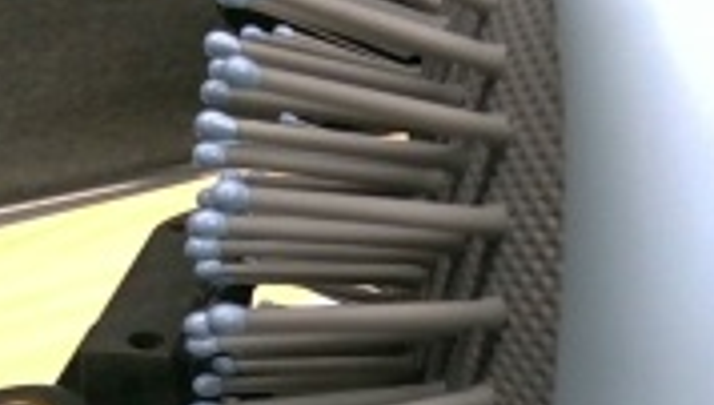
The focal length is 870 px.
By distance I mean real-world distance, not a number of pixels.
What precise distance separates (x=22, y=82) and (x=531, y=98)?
1451 millimetres

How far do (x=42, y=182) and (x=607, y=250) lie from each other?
4.214 ft

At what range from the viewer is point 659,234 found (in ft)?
0.202

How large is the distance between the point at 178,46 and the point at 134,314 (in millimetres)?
1517

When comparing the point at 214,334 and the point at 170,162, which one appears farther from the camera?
the point at 170,162

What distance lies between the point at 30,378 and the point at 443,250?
0.281 metres

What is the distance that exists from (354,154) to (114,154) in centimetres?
129.7

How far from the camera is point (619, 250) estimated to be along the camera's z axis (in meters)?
0.063

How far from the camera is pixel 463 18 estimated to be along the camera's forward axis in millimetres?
87

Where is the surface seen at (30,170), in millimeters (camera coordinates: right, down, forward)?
(-473, -45, 1271)

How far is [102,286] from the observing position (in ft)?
1.195

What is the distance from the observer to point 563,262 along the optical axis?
0.067 metres

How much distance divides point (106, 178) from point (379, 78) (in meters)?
1.257

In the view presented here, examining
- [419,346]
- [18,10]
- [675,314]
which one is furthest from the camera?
[18,10]

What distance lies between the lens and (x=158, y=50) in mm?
1534

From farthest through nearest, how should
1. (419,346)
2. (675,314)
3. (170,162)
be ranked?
(170,162), (419,346), (675,314)

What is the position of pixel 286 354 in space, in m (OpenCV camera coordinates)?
(-0.007, 0.015, 0.082)

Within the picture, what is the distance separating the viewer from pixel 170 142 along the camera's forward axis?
1.371 meters

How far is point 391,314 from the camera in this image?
0.259ft

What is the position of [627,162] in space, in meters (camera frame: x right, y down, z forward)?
(0.020, -0.003, 0.063)

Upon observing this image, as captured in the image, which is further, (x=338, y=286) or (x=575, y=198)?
(x=338, y=286)

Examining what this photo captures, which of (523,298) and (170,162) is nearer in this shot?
(523,298)

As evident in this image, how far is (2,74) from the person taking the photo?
141.0 centimetres
